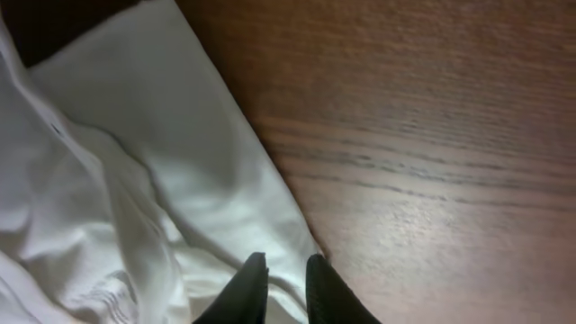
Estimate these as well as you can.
To bring the tool in line with the white cloth at x=135, y=180, nudge it left.
The approach depth from the fingertips to the white cloth at x=135, y=180 is about 5.1 centimeters.
